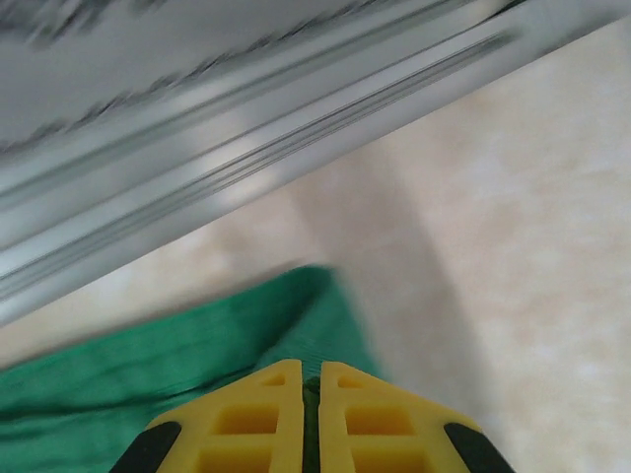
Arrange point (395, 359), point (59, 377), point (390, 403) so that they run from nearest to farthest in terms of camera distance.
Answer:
point (390, 403) < point (59, 377) < point (395, 359)

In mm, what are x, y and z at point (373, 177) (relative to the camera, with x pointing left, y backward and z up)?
(-33, -199, 32)

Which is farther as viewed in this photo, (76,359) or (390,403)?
(76,359)

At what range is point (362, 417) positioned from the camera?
0.234ft

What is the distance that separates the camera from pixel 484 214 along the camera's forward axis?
0.722 ft

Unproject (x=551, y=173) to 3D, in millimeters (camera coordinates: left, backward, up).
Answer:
(-148, -235, 40)

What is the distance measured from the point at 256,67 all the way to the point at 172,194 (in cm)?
9.3

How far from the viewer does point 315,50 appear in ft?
0.76

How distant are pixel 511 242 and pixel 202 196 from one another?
176 millimetres

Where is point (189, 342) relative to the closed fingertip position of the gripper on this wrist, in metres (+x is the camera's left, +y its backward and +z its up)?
(0.054, -0.078, -0.011)

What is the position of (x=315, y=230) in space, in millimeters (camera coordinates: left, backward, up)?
(-3, -189, 5)

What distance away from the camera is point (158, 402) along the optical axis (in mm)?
168

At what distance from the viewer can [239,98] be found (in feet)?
0.71

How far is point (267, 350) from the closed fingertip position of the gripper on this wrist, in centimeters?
8.9

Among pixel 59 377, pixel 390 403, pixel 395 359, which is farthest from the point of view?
pixel 395 359

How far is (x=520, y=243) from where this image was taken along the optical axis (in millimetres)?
229

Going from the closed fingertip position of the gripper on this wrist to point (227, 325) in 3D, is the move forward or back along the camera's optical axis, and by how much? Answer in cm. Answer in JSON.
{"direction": "forward", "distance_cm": 8.2}

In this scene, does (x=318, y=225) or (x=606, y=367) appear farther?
(x=606, y=367)

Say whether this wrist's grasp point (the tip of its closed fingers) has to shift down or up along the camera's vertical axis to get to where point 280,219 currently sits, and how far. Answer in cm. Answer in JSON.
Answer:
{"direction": "up", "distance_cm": 4.4}

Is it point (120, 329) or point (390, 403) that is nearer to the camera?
point (390, 403)

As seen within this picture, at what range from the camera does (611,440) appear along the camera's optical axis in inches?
10.06

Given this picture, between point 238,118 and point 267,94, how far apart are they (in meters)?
0.03

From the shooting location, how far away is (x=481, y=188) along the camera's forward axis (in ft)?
0.72

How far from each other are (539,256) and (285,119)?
172 mm

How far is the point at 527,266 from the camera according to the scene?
231mm

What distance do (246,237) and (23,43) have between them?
104 mm

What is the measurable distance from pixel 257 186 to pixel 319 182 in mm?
31
